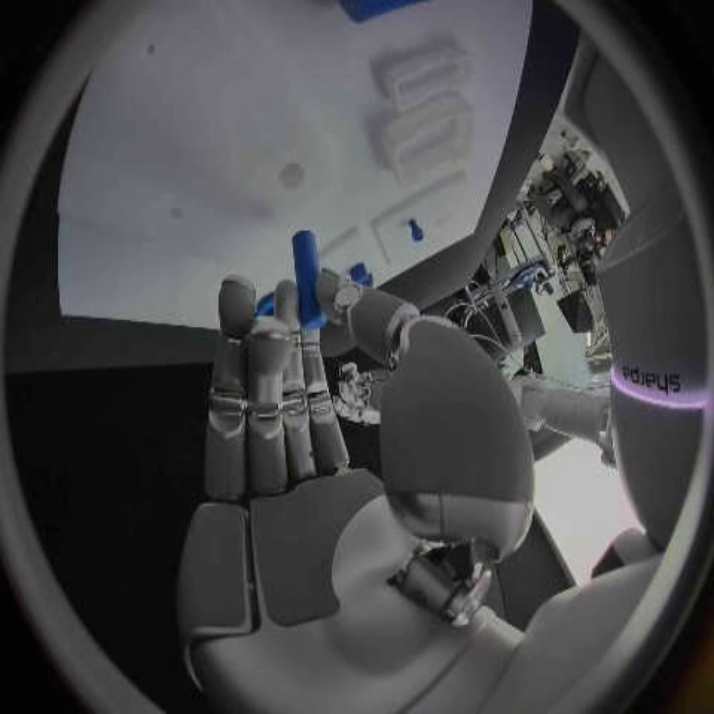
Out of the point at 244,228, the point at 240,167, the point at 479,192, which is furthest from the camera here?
the point at 479,192

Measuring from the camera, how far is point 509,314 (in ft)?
3.396

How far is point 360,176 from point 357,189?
1.2 centimetres

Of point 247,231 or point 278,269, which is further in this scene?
point 278,269

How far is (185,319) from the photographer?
181 mm

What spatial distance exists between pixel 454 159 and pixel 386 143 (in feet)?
0.255

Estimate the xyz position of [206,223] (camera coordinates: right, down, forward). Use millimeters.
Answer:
(-105, -77, 109)

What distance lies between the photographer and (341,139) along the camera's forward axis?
10.2 cm

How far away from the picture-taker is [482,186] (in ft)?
0.593

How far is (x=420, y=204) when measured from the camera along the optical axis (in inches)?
7.15

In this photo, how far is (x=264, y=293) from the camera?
22.2cm

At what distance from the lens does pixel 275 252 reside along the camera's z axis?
17.3cm

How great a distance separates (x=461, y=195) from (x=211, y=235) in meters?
0.259

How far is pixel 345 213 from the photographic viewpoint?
0.165m

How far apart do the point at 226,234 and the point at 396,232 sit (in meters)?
0.178

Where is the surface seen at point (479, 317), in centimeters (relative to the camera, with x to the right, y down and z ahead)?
(83.7, -20.4, 114.9)

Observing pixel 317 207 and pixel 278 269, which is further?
pixel 278 269

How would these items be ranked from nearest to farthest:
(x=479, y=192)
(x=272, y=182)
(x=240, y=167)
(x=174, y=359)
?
(x=240, y=167), (x=272, y=182), (x=479, y=192), (x=174, y=359)

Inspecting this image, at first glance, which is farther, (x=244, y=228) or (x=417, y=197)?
(x=417, y=197)

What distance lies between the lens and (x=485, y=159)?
0.141 metres

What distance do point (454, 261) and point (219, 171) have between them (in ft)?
1.436

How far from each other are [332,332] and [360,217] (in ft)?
1.093

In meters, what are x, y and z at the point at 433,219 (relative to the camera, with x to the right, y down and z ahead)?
(0.101, -0.136, 0.213)
